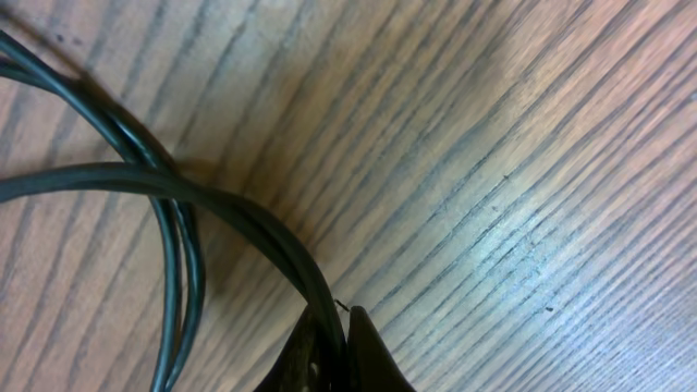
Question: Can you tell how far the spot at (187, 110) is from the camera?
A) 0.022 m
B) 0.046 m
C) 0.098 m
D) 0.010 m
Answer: C) 0.098 m

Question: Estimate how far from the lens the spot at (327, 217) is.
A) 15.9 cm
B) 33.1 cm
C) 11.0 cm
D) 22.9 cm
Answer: C) 11.0 cm

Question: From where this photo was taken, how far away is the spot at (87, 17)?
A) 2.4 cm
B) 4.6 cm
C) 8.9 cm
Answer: C) 8.9 cm

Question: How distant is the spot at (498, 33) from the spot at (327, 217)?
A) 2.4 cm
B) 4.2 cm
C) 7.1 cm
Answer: C) 7.1 cm

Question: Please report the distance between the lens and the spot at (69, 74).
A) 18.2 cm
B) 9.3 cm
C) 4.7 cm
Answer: B) 9.3 cm

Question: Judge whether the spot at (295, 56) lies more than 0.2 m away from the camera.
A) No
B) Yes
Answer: A) No

